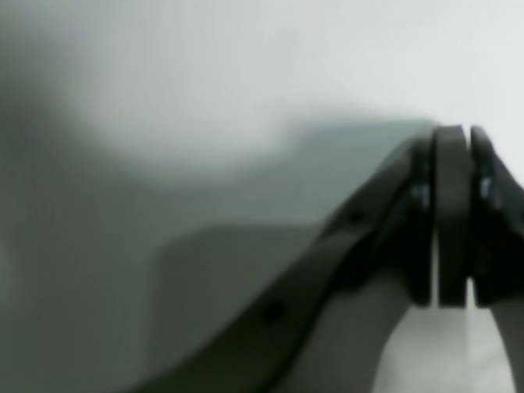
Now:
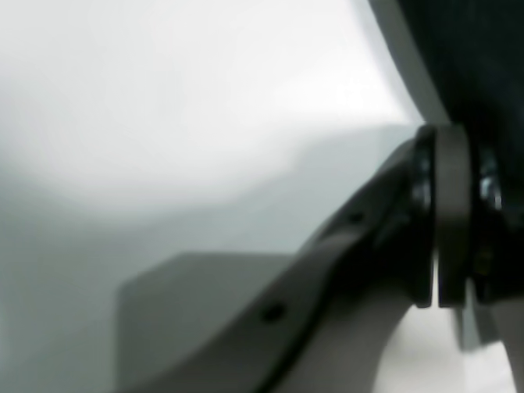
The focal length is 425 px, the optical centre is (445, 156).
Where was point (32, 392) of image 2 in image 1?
hidden
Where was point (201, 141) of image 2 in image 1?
out of view
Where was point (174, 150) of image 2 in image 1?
out of view
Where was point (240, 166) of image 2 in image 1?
out of view
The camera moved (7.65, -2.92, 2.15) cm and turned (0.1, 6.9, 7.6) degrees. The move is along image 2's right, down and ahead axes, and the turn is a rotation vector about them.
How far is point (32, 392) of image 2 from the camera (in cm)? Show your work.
In image 1: hidden, so can't triangulate
Depth ~ 11.1 cm
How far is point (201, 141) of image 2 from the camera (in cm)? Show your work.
In image 1: out of view, so can't triangulate
Depth ~ 11.3 cm
